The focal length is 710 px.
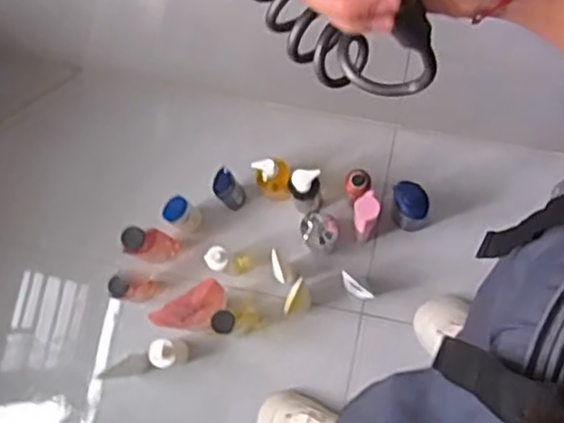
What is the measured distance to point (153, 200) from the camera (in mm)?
1541

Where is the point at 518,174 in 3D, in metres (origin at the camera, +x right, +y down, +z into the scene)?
(0.473, -0.073, 1.416)

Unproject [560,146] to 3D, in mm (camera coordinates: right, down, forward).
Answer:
(565, -131, 1432)

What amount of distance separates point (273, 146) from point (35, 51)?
0.534 m

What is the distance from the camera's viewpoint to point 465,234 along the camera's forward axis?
55.01 inches

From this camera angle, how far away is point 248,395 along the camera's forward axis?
1.419 meters

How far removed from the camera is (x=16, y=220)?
1.482 metres

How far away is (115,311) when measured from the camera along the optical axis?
1439mm

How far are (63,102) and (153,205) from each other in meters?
0.289

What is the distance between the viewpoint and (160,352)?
4.332 feet

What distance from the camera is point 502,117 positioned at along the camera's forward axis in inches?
56.50

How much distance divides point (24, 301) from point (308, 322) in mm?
588

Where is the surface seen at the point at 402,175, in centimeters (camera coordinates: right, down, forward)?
(23.7, -7.0, 139.9)

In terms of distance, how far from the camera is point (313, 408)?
134.3 centimetres

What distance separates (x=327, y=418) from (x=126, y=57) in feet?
2.732

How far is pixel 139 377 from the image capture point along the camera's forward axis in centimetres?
142.6

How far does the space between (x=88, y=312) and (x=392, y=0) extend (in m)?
1.267

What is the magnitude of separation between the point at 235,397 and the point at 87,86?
0.722 m
